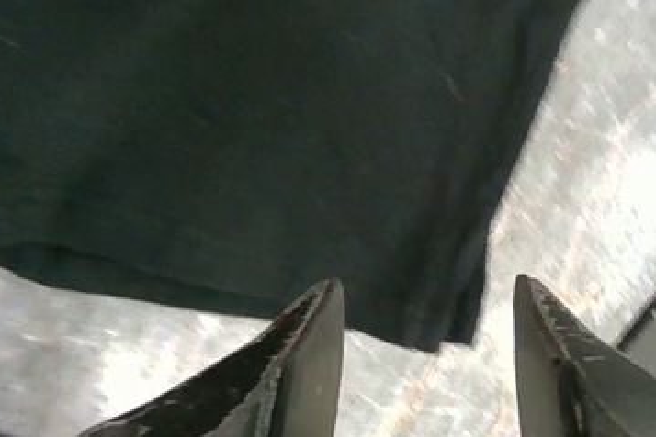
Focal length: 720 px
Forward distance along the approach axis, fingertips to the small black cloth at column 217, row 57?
8.9cm
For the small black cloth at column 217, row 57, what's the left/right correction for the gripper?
6.3cm to the left
